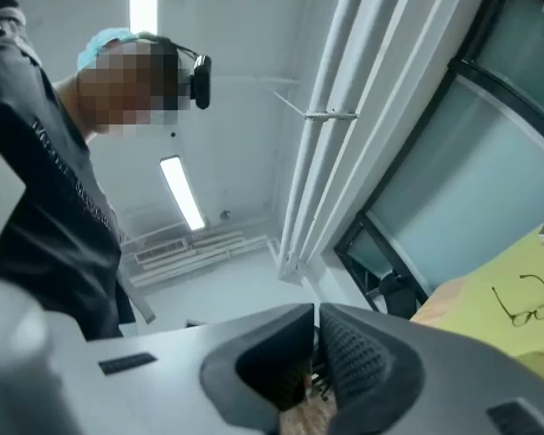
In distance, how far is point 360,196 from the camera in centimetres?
154.8

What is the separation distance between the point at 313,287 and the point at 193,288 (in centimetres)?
204.8

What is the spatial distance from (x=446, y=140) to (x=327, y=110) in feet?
2.944

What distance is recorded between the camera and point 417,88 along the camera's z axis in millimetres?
692

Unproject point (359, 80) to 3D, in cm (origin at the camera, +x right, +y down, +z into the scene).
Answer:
(47.2, -82.2, 80.3)

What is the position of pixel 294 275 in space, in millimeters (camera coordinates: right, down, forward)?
(390, 1077, 3204)

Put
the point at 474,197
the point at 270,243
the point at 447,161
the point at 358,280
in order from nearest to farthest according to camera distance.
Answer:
the point at 474,197 < the point at 447,161 < the point at 358,280 < the point at 270,243

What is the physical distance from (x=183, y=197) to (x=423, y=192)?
95.72 inches

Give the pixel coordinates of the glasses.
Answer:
(543, 311)

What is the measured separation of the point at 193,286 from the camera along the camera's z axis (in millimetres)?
3020

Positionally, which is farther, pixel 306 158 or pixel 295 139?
pixel 295 139

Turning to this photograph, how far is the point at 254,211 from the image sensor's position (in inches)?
139.24

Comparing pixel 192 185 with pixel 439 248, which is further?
pixel 192 185

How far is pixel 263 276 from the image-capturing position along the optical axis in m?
3.180

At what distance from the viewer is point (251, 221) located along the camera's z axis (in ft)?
11.388

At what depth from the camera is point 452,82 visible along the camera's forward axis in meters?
0.613

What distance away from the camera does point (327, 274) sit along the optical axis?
7.991ft

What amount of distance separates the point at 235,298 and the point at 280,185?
2.040 meters
